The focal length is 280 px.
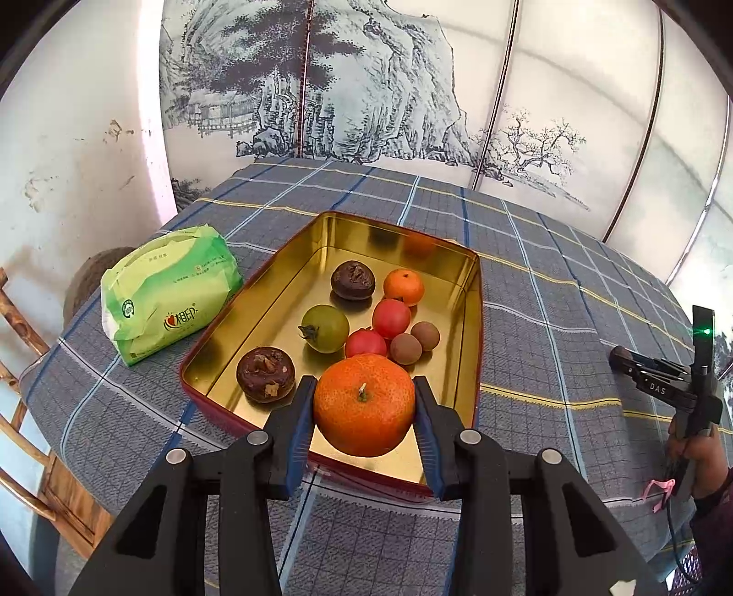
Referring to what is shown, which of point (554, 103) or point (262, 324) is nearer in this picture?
point (262, 324)

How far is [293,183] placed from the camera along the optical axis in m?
0.476

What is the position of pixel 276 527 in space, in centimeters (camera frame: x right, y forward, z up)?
(-5.3, 12.7, -13.0)

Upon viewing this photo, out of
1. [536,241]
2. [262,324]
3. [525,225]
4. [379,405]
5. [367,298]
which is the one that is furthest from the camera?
[525,225]

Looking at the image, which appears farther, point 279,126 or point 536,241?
point 279,126

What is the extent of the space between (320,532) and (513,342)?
0.791 ft

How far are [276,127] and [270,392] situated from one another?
0.730 meters

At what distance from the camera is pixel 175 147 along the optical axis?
64.1 centimetres

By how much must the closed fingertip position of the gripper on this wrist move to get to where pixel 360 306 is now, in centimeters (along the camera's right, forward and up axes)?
(-0.4, 13.5, 3.9)

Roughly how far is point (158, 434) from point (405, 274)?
248mm

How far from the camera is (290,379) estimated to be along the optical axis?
185 mm

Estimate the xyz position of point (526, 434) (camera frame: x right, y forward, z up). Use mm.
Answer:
(132, 187, -100)

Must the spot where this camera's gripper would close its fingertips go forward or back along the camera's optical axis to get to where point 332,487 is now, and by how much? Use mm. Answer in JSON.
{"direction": "forward", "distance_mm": 21}

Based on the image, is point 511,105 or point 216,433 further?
point 511,105

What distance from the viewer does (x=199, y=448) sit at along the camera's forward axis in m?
0.152

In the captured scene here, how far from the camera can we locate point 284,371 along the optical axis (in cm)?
18.3

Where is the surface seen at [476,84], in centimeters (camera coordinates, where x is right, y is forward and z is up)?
(27.8, 48.9, 56.5)

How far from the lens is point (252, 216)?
371 millimetres

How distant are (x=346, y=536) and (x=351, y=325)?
171 millimetres

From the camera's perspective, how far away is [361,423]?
0.301ft

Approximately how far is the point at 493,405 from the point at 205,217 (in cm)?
43.8

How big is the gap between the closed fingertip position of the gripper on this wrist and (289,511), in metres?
0.098

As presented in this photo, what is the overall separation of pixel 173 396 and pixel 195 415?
0.087ft

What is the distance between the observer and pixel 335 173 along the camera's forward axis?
0.530 meters

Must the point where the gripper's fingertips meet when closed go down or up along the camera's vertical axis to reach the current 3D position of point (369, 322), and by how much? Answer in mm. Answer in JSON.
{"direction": "up", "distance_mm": 25}

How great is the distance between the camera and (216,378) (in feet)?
0.616

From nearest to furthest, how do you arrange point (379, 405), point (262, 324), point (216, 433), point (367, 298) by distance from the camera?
1. point (379, 405)
2. point (216, 433)
3. point (262, 324)
4. point (367, 298)
